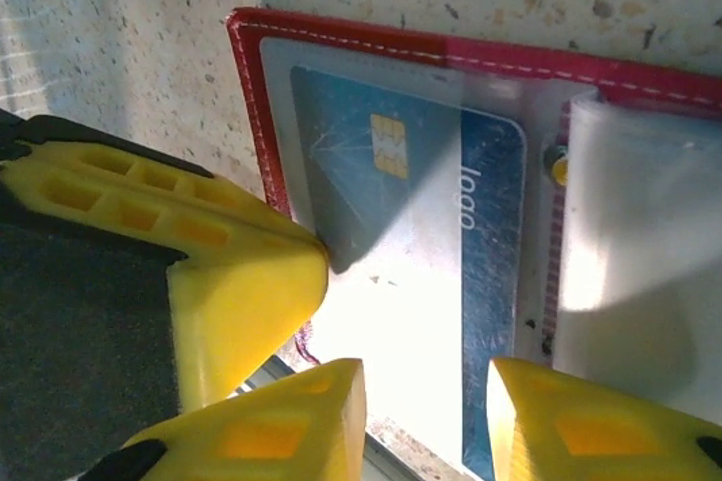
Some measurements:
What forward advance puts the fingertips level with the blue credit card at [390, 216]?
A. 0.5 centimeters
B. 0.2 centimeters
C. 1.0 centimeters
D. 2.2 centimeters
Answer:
D
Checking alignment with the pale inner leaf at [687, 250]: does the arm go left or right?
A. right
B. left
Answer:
A
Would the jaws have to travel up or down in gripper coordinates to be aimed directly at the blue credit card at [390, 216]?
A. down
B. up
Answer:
B
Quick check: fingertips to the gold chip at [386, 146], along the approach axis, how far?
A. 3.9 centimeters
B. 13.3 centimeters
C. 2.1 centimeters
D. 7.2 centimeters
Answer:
C
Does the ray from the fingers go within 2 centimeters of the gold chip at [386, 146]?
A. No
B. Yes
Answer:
A
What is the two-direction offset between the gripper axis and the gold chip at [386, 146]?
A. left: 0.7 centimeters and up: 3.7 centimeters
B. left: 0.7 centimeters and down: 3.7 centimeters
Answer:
A
